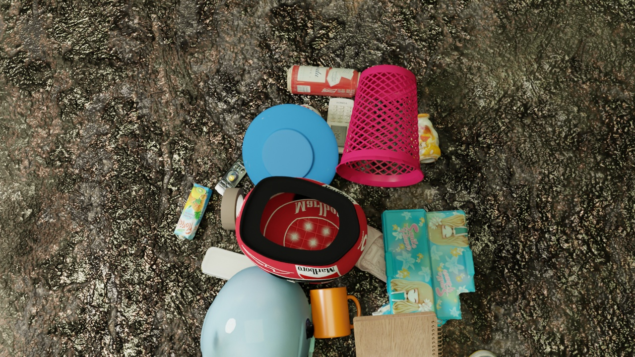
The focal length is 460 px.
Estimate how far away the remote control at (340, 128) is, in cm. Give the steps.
Edge pixels: (351, 99), (339, 153)
Physical size parallel to the image plane ≈ 13.1 cm
Size in pixels = sqrt((351 - 339)^2 + (153 - 99)^2) = 55 px
Distance = focal length * physical size / size in pixels = 460 * 13.1 / 55 = 109.6 cm
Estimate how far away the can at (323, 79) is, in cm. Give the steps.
Edge pixels: (287, 78), (358, 83)
Physical size parallel to the image plane ≈ 16.9 cm
Size in pixels = sqrt((358 - 287)^2 + (83 - 78)^2) = 71 px
Distance = focal length * physical size / size in pixels = 460 * 16.9 / 71 = 109.5 cm
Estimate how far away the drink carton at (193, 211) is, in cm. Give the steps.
Edge pixels: (203, 186), (182, 237)
Physical size parallel to the image plane ≈ 12.7 cm
Size in pixels = sqrt((203 - 182)^2 + (237 - 186)^2) = 55 px
Distance = focal length * physical size / size in pixels = 460 * 12.7 / 55 = 106.2 cm
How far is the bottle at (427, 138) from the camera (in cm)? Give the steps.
Edge pixels: (427, 113), (429, 163)
Physical size parallel to the image plane ≈ 11.2 cm
Size in pixels = sqrt((429 - 427)^2 + (163 - 113)^2) = 50 px
Distance = focal length * physical size / size in pixels = 460 * 11.2 / 50 = 103.0 cm
